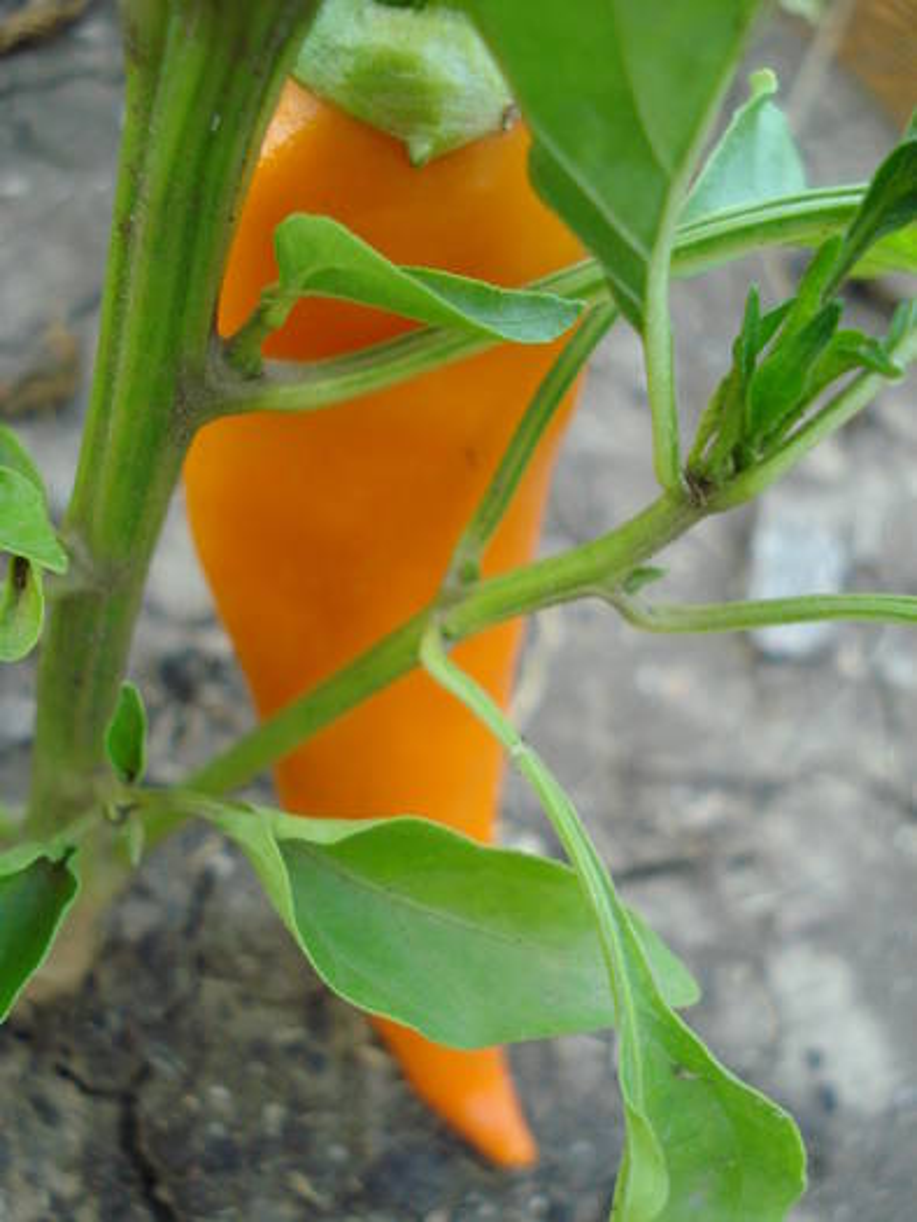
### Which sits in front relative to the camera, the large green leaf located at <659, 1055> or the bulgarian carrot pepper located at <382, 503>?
The large green leaf

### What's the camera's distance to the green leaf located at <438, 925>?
Roughly 179mm

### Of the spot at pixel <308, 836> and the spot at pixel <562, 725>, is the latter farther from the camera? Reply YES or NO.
YES

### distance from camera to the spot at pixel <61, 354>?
Roughly 289mm

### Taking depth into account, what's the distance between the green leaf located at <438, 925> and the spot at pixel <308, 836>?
Roughly 11mm

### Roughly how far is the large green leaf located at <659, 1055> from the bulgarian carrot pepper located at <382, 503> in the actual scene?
Roughly 59mm

